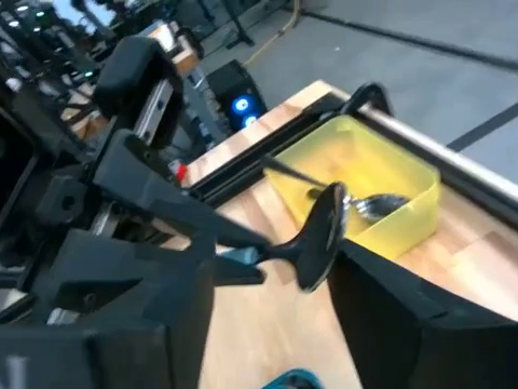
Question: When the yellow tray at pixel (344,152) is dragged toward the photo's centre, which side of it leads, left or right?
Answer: left

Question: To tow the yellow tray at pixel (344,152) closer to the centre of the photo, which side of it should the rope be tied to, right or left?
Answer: left

